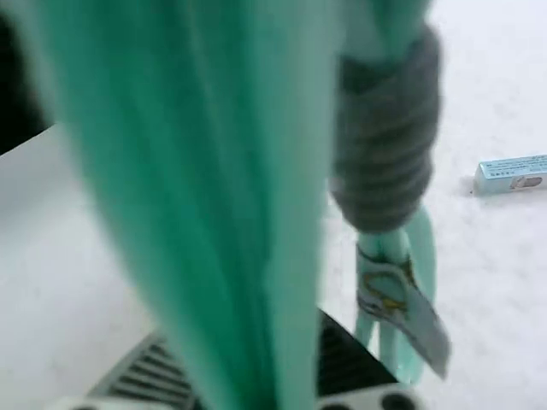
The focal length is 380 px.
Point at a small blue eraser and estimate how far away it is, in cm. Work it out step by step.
Pixel: (510, 172)
Opposite edges: (508, 159), (511, 191)
Span in pixels = √((511 - 508)² + (191 - 159)²) = 32 px
Real span ≈ 2.1 cm
Depth = focal length · real span / span in pixels = 380 · 2.1 / 32 = 24.9 cm
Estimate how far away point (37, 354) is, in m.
0.256
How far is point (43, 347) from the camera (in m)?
0.258
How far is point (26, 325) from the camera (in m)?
0.270
